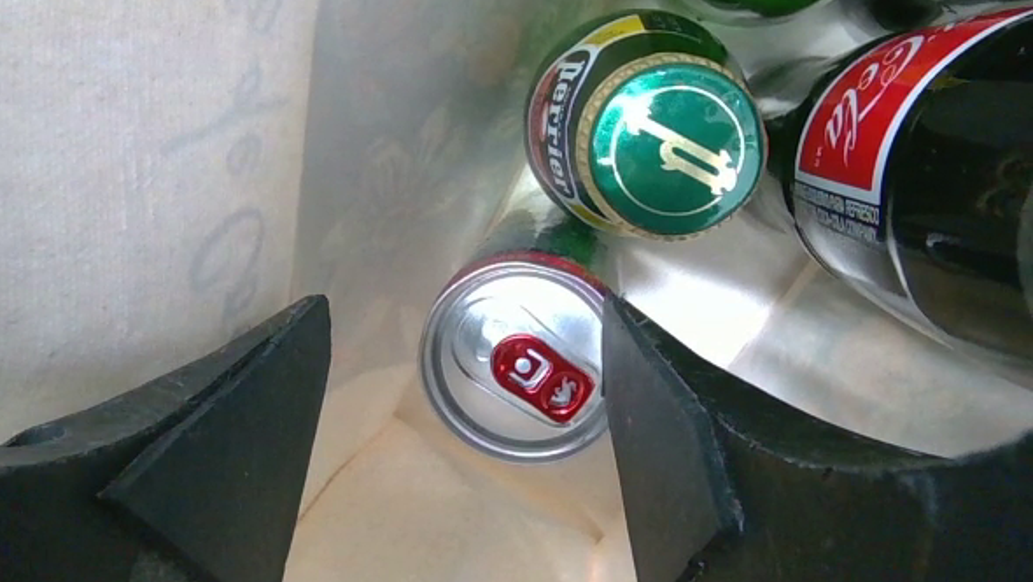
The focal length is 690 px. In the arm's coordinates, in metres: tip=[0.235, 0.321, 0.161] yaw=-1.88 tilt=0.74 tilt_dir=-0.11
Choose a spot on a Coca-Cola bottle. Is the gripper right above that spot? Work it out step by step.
Coca-Cola bottle: at (902, 158)
Going straight down, the gripper lands at: (475, 298)
Gap right in the picture: about 0.077 m
Gap up in the picture: about 0.036 m
Picture right, in the arm's axes = (cos(yaw), sin(yaw)) = (cos(-1.88), sin(-1.88)) = (-0.304, -0.953)
Picture up, in the arm's axes = (-sin(yaw), cos(yaw)) = (0.953, -0.304)
Move = gap right * picture right + gap up * picture up = 0.077 * (-0.304, -0.953) + 0.036 * (0.953, -0.304) = (0.011, -0.084) m
New position = tip + move = (0.235, 0.321) + (0.011, -0.084) = (0.246, 0.237) m
Distance to move = sqrt(0.011^2 + (-0.084)^2) = 0.085 m
Lined up (within 0.02 m)? 0.085 >= 0.02, so no
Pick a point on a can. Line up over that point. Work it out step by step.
Can: at (510, 356)
Going straight down, the gripper lands at: (475, 298)
Gap right in the picture: about 0.009 m
Gap up in the picture: about -0.014 m
Picture right, in the arm's axes = (cos(yaw), sin(yaw)) = (cos(-1.88), sin(-1.88)) = (-0.304, -0.953)
Picture up, in the arm's axes = (-sin(yaw), cos(yaw)) = (0.953, -0.304)
Move = gap right * picture right + gap up * picture up = 0.009 * (-0.304, -0.953) + (-0.014) * (0.953, -0.304) = (-0.016, -0.004) m
New position = tip + move = (0.235, 0.321) + (-0.016, -0.004) = (0.219, 0.317) m
Distance to move = sqrt((-0.016)^2 + (-0.004)^2) = 0.016 m
Lined up already (within 0.02 m)? 0.016 < 0.02, so yes
